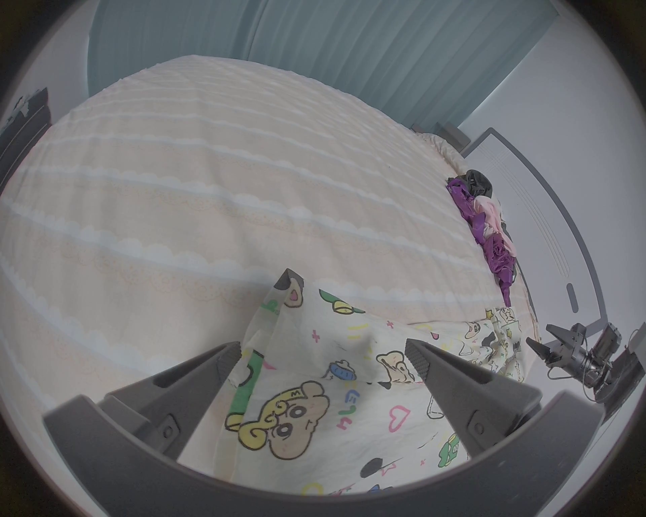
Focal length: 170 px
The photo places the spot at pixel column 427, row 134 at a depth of 36.7 inches.
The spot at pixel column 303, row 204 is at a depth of 7.4 inches.
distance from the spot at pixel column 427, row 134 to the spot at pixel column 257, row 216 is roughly 54.3 inches
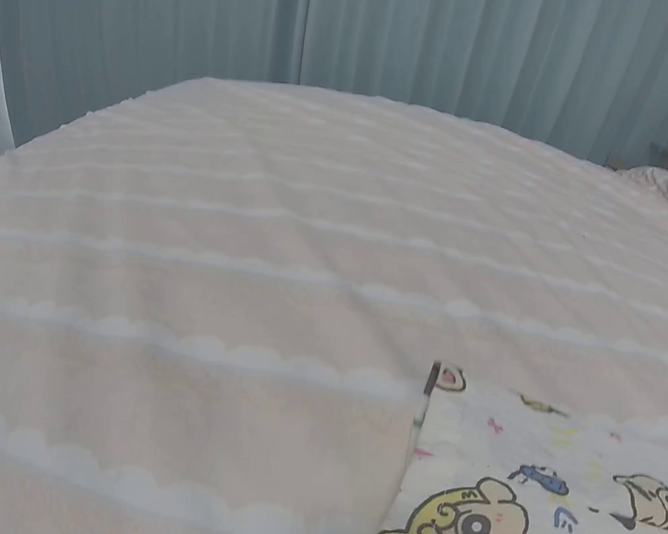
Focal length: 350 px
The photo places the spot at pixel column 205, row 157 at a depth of 16.5 inches.
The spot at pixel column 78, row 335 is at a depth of 6.8 inches.
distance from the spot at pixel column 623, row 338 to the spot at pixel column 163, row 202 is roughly 16.0 inches
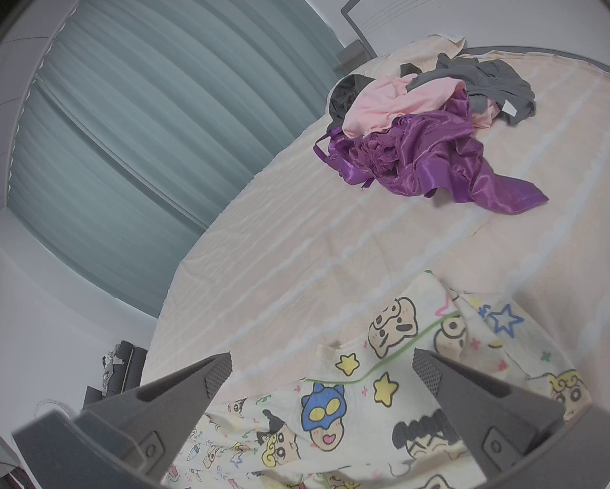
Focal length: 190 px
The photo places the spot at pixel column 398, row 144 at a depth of 9.1 inches.
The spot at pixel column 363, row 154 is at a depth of 10.1 inches.
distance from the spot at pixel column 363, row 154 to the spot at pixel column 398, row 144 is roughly 2.0 inches
